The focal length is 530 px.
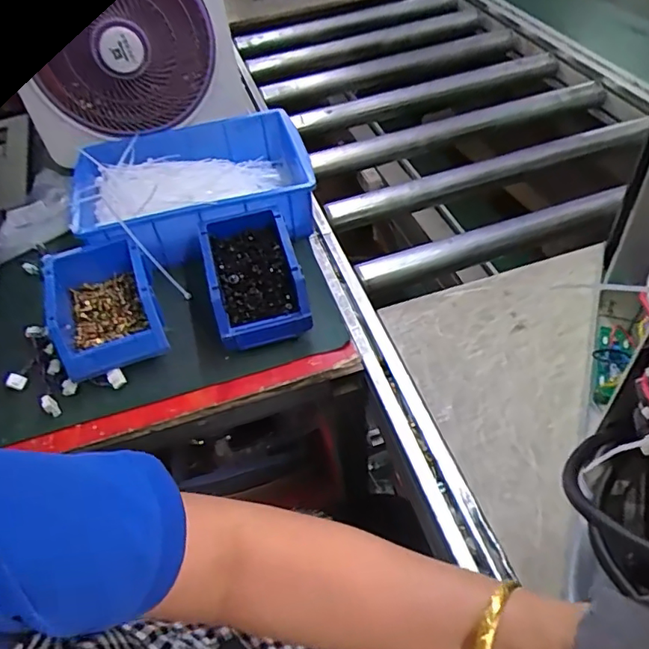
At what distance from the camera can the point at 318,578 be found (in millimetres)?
327

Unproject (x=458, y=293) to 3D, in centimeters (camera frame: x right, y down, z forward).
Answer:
(16.6, -3.8, 65.3)

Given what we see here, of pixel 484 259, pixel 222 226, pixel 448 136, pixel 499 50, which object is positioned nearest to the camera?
pixel 222 226

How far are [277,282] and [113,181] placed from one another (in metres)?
0.305

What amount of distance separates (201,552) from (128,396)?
0.279m

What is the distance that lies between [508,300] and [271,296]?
28.4 cm

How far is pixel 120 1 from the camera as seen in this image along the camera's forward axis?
0.741 m

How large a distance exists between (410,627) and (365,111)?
0.940 metres

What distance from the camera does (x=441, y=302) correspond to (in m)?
0.645

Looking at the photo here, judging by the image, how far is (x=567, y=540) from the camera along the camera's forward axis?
1.487ft

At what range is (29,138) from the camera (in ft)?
2.841

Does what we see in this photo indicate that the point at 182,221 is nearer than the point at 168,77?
Yes

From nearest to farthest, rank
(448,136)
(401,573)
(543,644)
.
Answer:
(543,644) < (401,573) < (448,136)

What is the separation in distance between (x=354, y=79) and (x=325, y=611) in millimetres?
1087

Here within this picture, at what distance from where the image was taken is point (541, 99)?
994 millimetres

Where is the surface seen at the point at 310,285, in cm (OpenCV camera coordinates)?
(-1.7, -4.9, 66.6)

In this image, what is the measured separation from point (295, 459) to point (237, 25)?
1118 mm

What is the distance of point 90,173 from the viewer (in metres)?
0.746

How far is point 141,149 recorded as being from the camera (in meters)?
0.754

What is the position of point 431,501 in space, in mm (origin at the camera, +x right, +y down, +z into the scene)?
(101, 166, 497)

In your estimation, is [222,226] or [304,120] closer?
[222,226]

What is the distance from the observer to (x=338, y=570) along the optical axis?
1.074 ft

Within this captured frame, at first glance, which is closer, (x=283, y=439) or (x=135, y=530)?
(x=135, y=530)
